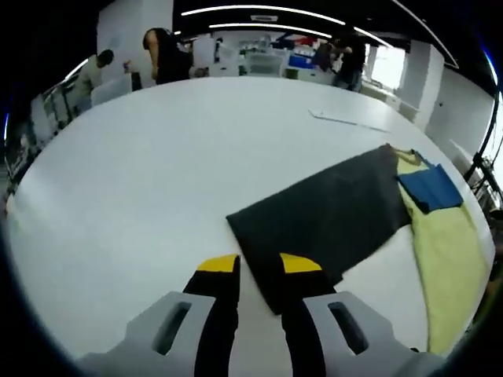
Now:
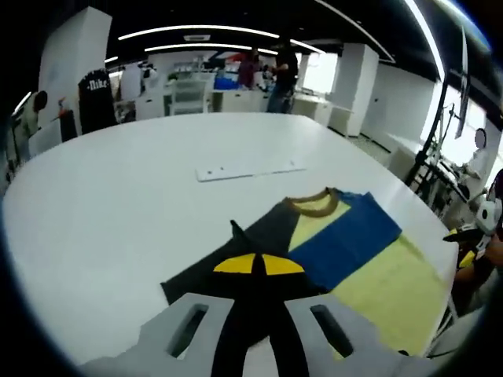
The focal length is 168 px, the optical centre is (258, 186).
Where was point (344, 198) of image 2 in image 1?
[424, 161]
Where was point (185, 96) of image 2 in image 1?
[261, 68]
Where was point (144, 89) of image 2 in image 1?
[217, 58]
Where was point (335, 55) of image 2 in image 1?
[403, 51]
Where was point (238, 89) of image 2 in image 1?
[313, 68]
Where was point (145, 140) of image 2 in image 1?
[243, 87]
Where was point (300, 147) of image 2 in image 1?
[385, 119]
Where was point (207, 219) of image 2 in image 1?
[331, 139]
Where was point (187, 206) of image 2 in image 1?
[310, 128]
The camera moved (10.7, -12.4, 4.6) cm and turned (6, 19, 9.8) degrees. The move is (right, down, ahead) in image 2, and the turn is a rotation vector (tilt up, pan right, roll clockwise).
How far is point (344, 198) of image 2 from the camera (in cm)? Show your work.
Match in image 1: (424, 161)
Lens distortion: too large to triangulate
Depth ≈ 35.6 cm
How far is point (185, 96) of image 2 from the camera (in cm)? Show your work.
Match in image 1: (261, 68)
Lens distortion: too large to triangulate
Depth ≈ 172.0 cm
